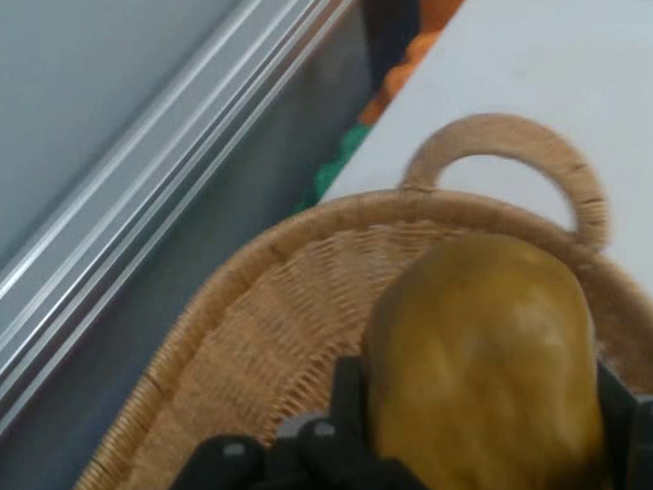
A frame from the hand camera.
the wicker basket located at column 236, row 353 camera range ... 41.2cm
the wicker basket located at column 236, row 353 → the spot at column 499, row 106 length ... 25.4cm
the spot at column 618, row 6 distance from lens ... 55.6cm
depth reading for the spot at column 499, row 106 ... 52.6cm
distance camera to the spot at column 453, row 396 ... 15.0cm
